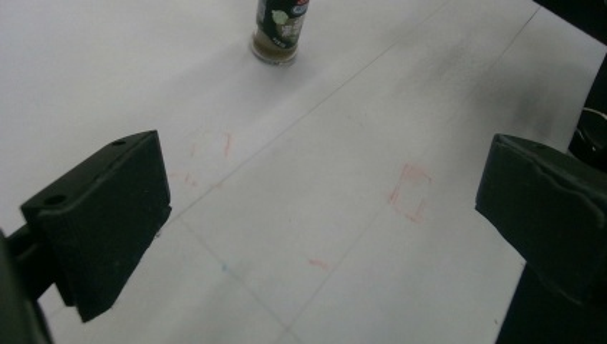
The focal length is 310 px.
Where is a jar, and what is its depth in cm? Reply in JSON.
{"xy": [279, 33], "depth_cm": 24.1}
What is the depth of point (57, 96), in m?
0.206
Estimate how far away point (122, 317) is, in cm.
15.7
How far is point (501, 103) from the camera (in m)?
0.322
